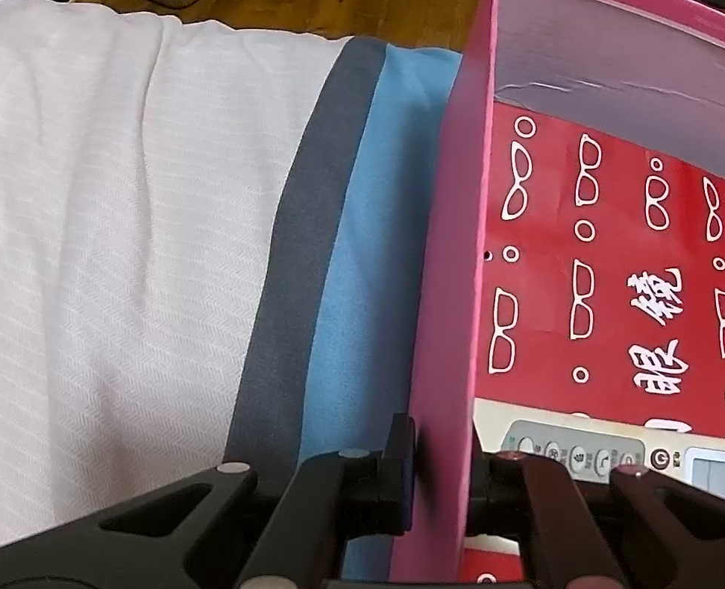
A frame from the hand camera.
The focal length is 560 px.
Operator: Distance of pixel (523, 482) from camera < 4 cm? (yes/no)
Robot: no
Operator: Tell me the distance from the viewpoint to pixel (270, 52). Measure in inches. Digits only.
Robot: 11.9
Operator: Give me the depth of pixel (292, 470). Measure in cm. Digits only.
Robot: 19.6
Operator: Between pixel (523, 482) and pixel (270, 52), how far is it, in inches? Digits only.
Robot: 11.3
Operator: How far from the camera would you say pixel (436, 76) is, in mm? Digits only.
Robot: 296
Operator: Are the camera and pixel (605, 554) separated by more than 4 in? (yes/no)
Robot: no
